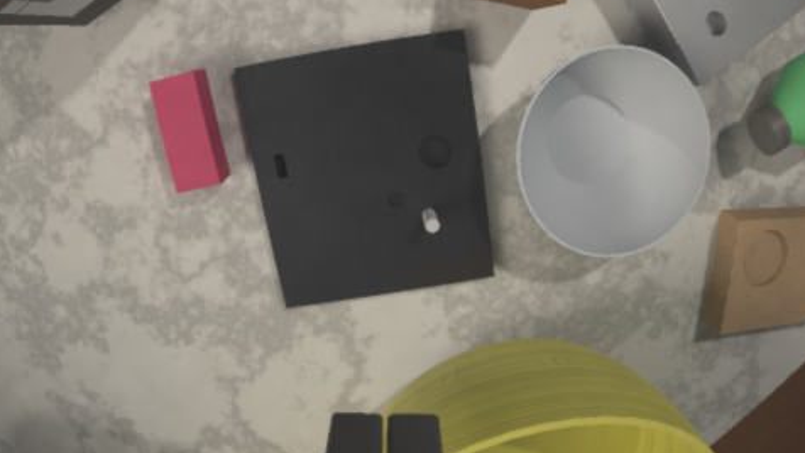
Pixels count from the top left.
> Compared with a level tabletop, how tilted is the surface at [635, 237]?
approximately 71 deg
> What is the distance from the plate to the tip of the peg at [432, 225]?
approximately 2.1 centimeters
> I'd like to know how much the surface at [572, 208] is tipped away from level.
approximately 52 deg
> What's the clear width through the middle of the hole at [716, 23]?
approximately 1.5 centimeters
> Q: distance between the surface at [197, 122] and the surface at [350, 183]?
approximately 9.3 centimeters
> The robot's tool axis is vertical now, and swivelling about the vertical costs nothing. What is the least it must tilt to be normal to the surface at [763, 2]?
approximately 0 deg
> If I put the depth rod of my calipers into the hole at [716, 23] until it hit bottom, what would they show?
approximately 1.1 centimeters
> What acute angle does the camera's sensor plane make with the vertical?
approximately 72 deg
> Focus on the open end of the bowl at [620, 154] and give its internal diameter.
approximately 11.1 centimeters
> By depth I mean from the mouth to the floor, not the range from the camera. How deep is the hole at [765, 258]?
approximately 0.5 centimeters
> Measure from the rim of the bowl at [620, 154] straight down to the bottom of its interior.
approximately 4.6 centimeters
